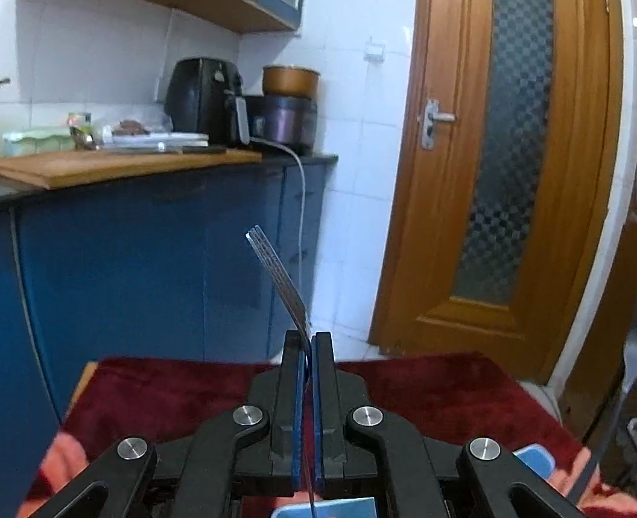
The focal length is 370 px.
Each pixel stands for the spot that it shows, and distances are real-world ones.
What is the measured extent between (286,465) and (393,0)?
1.581 meters

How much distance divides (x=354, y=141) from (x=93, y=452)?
138.6 centimetres

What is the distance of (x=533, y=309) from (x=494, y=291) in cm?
19.0

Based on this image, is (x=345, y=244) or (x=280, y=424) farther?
(x=345, y=244)

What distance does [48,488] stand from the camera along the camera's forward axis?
207 millimetres

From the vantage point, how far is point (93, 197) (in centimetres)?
52.3

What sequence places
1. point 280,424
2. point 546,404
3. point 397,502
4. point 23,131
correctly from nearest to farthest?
point 397,502 < point 280,424 < point 23,131 < point 546,404

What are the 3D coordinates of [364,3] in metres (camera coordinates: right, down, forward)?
(0.193, -1.030, 1.244)

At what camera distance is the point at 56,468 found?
230mm

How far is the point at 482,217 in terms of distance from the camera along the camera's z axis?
128.3 cm

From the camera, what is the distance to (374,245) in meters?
1.526

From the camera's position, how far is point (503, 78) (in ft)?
3.637

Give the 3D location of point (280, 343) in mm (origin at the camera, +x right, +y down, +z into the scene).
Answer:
(-150, 340, 1464)

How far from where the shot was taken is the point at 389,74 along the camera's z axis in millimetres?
1305

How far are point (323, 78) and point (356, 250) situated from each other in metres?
0.731

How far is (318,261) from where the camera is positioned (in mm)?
1638

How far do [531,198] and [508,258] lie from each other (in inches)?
9.64

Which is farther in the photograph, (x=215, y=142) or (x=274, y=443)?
(x=215, y=142)

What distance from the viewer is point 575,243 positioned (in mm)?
1187

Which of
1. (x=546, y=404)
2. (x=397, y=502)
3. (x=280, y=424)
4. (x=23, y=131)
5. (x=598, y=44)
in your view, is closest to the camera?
(x=397, y=502)

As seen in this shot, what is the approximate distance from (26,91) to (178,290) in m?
0.697

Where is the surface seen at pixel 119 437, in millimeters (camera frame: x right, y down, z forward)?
(-189, 173, 292)
